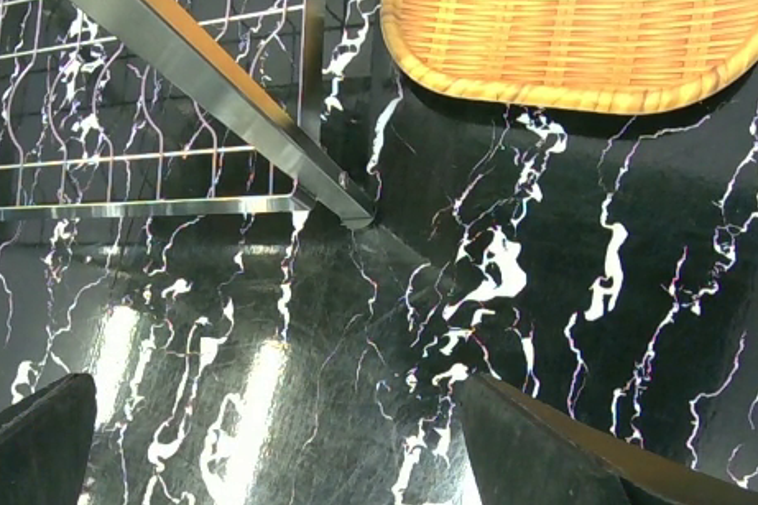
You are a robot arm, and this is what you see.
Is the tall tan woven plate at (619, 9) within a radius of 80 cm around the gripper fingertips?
yes
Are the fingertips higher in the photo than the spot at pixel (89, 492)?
yes
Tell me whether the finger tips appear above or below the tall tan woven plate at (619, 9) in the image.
below
